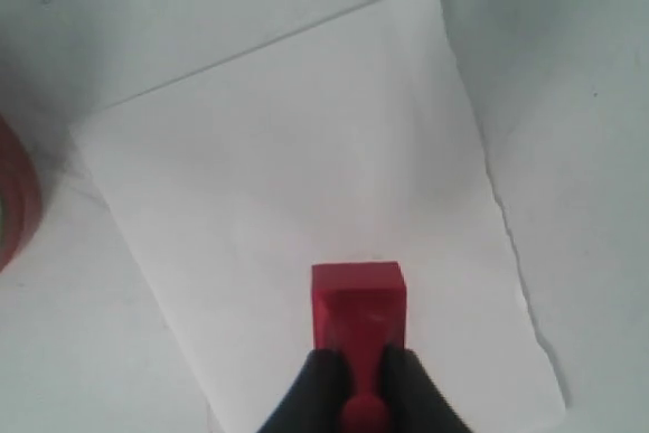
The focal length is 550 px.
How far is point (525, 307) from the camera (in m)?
0.176
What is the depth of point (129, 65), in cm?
14.9
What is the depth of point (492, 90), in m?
0.160
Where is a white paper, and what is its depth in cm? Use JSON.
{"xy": [327, 146], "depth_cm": 15.8}
